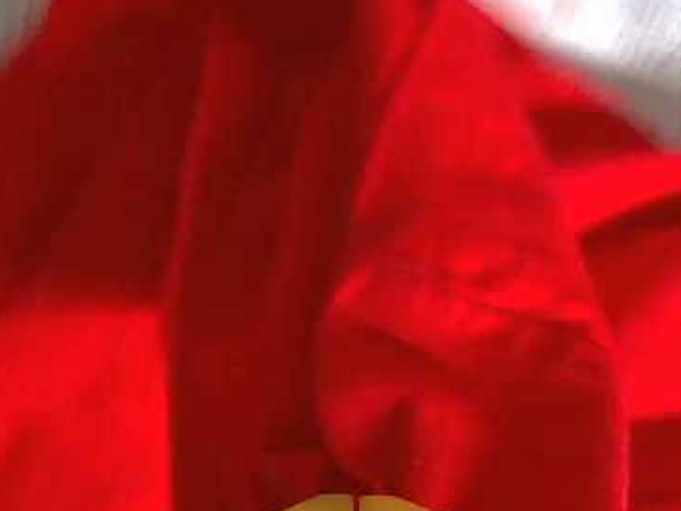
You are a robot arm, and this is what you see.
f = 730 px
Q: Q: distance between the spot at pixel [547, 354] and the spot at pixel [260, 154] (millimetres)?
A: 83 mm
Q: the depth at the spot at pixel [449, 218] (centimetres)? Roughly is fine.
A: 15 cm
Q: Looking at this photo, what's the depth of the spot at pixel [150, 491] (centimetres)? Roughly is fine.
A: 17 cm
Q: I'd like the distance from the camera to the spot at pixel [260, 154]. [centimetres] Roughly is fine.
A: 18 cm
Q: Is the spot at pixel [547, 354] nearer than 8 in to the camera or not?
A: Yes
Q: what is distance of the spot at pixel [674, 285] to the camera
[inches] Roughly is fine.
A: 9 in
